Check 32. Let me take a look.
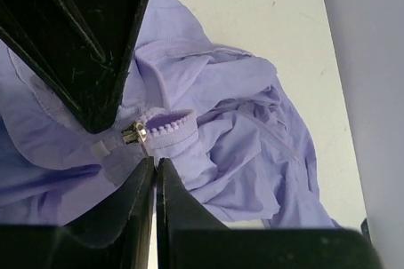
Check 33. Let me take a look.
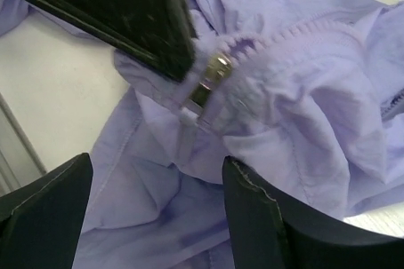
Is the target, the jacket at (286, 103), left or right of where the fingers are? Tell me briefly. The jacket at (286, 103) is positioned to the gripper's right.
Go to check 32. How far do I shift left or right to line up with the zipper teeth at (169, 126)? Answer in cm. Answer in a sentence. The sideways correction needed to align the end effector with the zipper teeth at (169, 126) is 0.5 centimetres to the right.
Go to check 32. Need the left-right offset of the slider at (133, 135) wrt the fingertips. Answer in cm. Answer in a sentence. The side-to-side move that centers the gripper on the slider at (133, 135) is 1.1 centimetres to the left.
